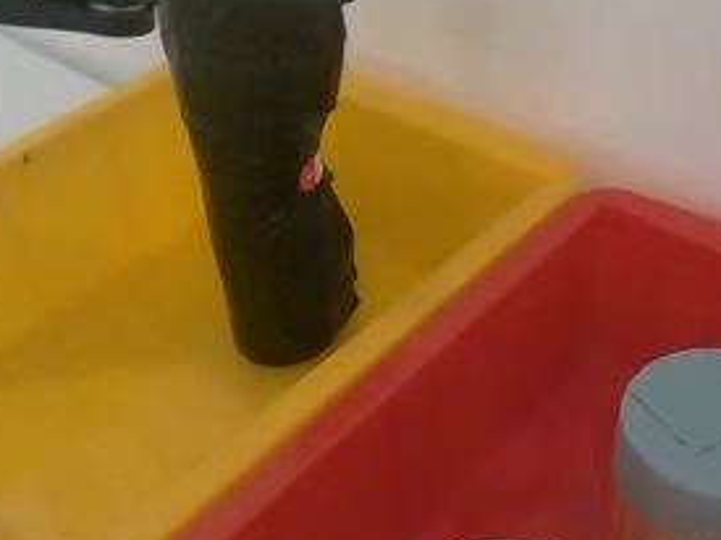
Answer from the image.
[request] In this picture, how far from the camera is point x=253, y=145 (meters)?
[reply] It's about 0.338 meters away.
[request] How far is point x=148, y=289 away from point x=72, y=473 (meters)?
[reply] About 0.096 meters, straight-line.
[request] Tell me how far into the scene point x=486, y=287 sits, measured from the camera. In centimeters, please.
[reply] Maybe 32.4 centimeters.
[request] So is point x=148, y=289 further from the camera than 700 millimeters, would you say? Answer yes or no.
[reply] No.
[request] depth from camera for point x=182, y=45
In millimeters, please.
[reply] It's about 320 millimeters away.
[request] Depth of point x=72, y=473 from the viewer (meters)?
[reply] It's about 0.377 meters away.
